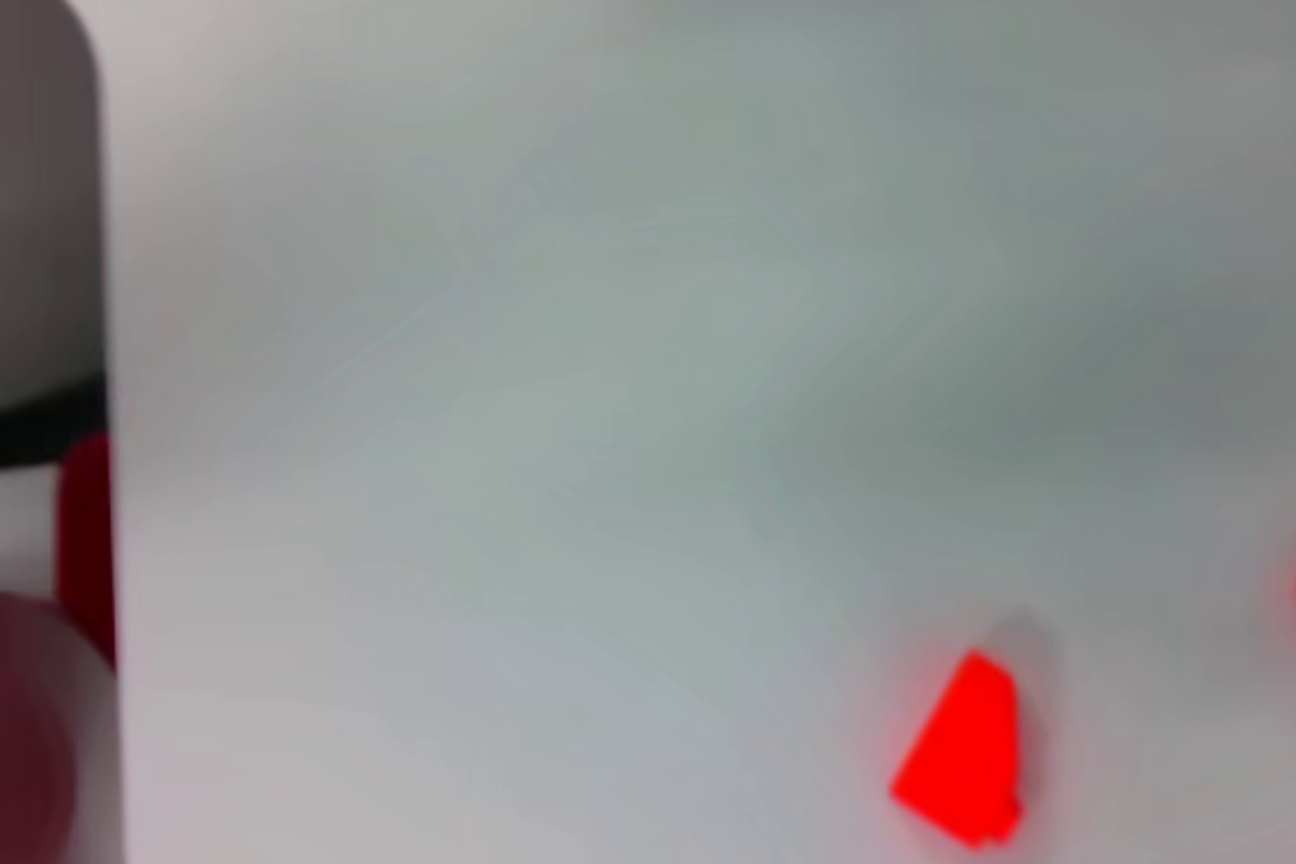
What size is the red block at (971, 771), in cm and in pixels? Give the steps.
True size ≈ 3.0 cm
Edges: (940, 827), (1015, 695)
Size in pixels = √((1015 - 940)² + (827 - 695)²) = 152 px
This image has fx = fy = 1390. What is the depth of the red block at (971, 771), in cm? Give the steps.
Distance = focal length × true size / size in pixels = 1390 × 3.0 / 152 = 27.4 cm
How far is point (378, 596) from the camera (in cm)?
30.1
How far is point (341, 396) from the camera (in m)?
0.314
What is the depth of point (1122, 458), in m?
0.293
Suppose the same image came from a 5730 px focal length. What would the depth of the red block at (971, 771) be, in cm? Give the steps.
Distance = focal length × true size / size in pixels = 5730 × 3.0 / 152 = 113.1 cm
